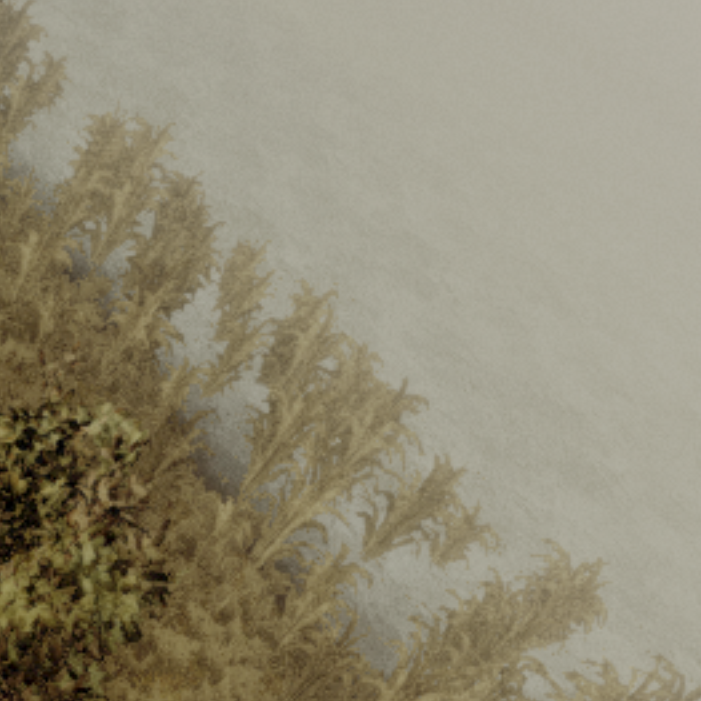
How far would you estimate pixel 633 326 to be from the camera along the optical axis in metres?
25.9

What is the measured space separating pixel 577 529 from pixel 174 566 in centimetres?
870

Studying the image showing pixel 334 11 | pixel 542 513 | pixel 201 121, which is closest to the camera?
pixel 542 513

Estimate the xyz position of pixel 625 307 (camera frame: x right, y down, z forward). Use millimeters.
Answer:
(7527, -1530, 26852)

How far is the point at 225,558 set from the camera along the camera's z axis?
9918mm

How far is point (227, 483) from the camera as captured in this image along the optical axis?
38.2ft

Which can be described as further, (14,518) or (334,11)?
(334,11)

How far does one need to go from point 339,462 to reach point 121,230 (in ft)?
15.7

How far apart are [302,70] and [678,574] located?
18.4 meters

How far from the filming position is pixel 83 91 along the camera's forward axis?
1799 centimetres

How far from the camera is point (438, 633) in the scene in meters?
11.4

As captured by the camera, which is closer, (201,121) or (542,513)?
(542,513)

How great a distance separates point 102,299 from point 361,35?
94.6 ft

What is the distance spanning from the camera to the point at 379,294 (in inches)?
735

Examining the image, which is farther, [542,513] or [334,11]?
[334,11]

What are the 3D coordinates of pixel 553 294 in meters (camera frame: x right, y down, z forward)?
(5.13, -1.72, 24.44)

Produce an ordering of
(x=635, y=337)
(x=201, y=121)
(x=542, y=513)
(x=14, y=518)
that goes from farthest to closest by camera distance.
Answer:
(x=635, y=337)
(x=201, y=121)
(x=542, y=513)
(x=14, y=518)

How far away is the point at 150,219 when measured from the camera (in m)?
15.5

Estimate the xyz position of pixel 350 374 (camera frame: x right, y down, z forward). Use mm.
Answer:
(-84, 249, 12558)

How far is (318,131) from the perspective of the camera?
24315 mm

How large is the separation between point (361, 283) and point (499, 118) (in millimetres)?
22431
